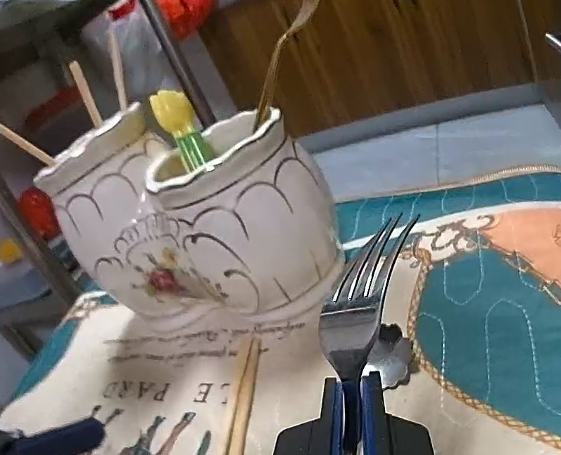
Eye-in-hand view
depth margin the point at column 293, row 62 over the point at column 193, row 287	54.5 in
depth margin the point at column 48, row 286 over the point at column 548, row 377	17.8 in
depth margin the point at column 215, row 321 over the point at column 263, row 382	2.3 in
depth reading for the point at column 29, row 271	23.1 in
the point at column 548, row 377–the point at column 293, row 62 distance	65.0 in
